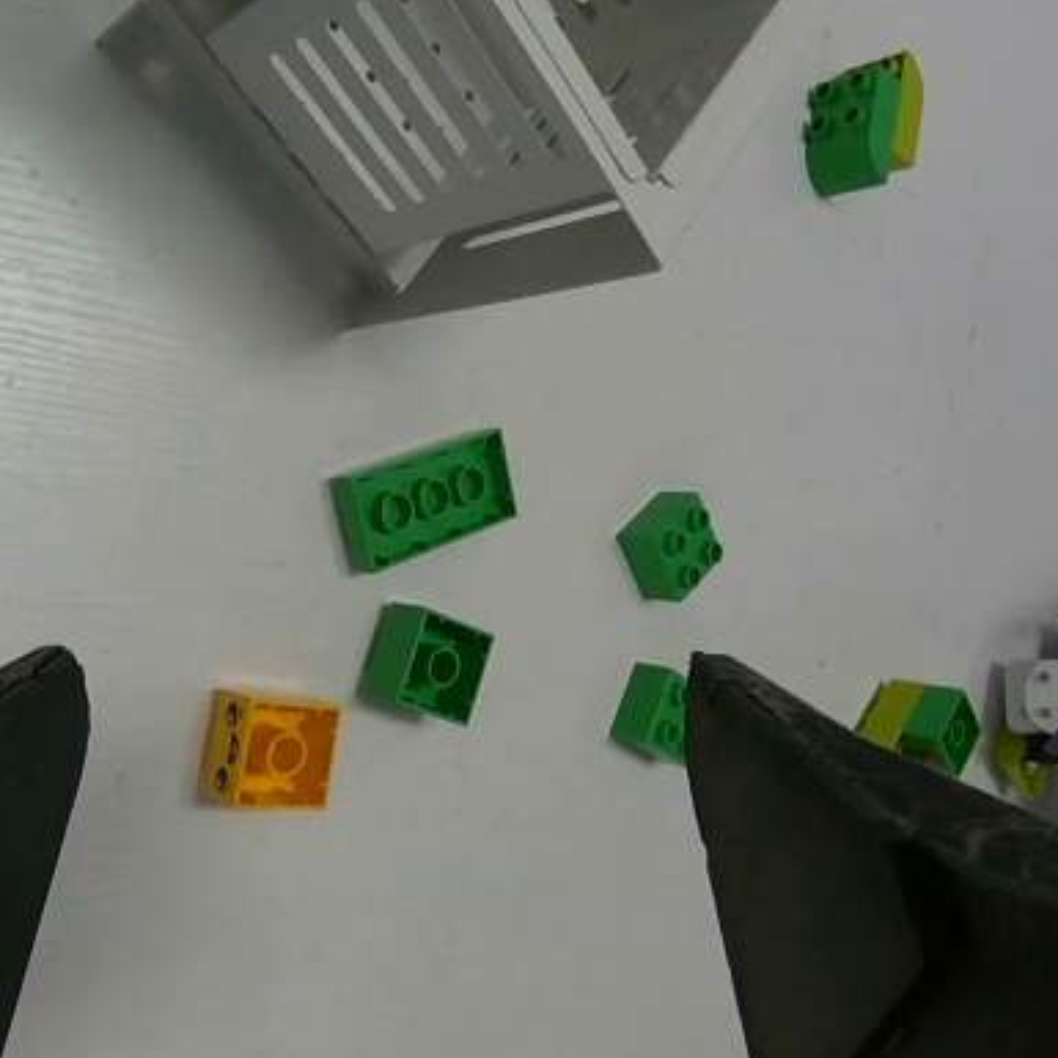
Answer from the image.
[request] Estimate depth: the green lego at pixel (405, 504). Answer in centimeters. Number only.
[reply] 34.9
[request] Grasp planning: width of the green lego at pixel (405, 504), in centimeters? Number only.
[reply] 3.2
